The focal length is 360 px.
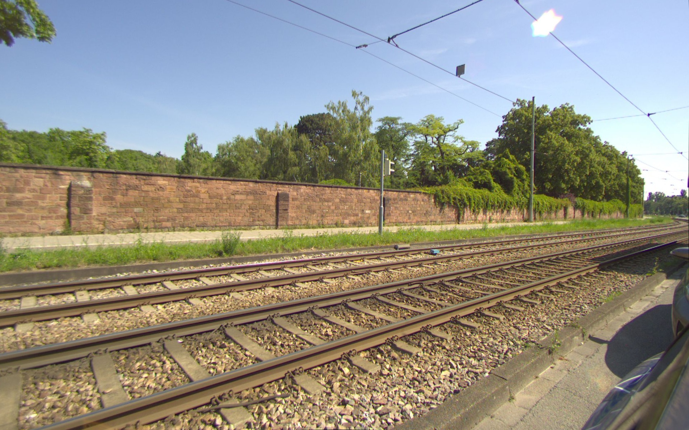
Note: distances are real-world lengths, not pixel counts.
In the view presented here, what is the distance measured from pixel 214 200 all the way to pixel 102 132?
213 feet

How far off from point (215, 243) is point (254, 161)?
187 feet

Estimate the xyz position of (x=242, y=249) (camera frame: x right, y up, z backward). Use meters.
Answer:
(-2.45, -0.94, -8.90)

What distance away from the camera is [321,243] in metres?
10.4

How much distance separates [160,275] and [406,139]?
250 feet

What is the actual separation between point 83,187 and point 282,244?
6.91 metres

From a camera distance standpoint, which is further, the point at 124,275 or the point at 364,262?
the point at 364,262

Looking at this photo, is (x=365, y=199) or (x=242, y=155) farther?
(x=242, y=155)

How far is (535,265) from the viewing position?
32.1 ft

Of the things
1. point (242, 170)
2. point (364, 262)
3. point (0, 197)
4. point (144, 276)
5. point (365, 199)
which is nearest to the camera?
point (144, 276)

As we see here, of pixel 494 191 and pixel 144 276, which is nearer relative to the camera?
pixel 144 276

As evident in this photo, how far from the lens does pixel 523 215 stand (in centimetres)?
3365

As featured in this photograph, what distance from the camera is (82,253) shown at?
7.00m

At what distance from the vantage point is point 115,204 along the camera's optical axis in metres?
11.9

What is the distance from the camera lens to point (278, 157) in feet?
166

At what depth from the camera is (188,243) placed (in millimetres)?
10352

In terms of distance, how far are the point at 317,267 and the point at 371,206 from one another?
1158 centimetres

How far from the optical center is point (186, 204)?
13.4m

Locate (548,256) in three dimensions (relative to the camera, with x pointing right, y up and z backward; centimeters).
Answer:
(635, -133, -1085)

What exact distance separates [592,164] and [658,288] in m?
59.0

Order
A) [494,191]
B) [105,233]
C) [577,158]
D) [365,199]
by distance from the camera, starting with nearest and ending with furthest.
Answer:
1. [105,233]
2. [365,199]
3. [494,191]
4. [577,158]

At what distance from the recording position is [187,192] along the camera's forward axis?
1340 centimetres

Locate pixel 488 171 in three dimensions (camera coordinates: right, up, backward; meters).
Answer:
(12.50, 3.23, -30.01)
